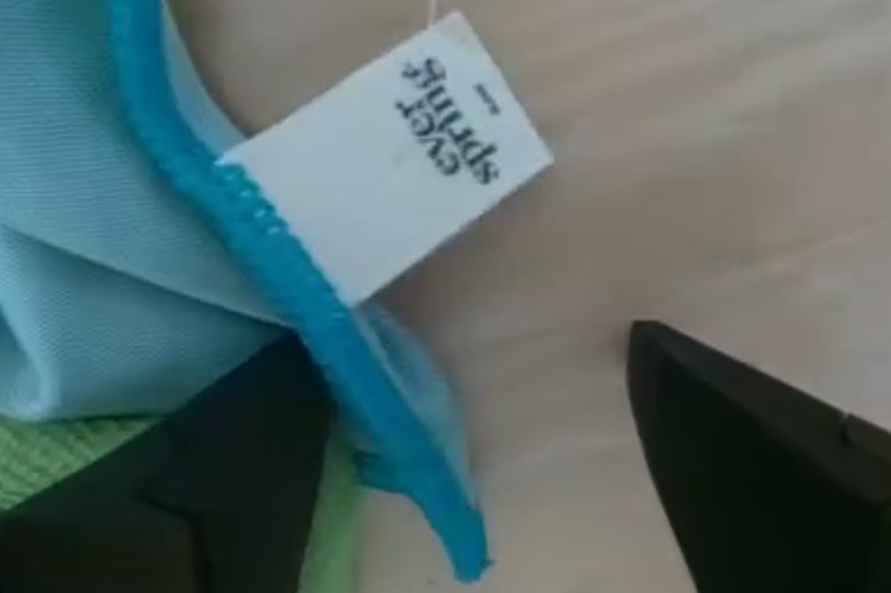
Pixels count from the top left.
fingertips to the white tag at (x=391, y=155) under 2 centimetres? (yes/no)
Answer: no
